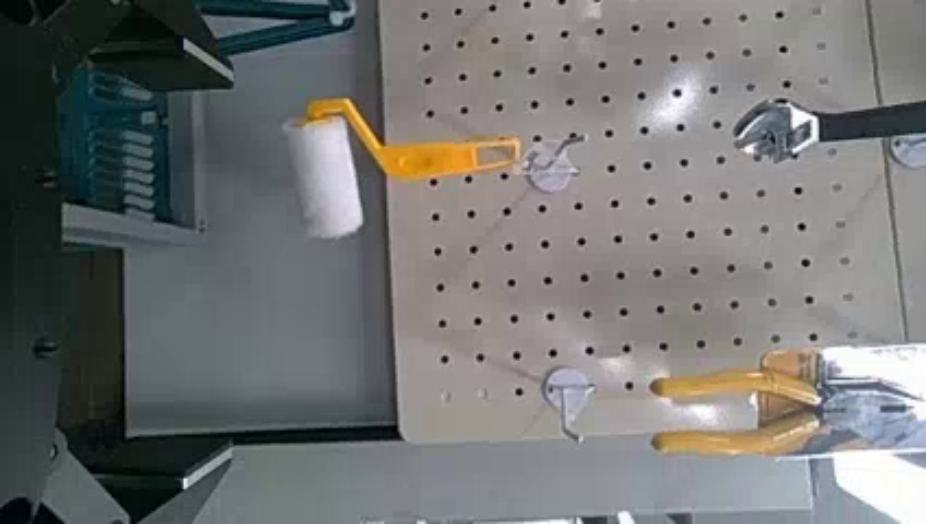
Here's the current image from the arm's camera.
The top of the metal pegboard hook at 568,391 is 4 inches above the tabletop.
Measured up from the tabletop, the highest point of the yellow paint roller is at 5 inches.
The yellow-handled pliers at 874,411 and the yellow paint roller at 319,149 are 15 inches apart.
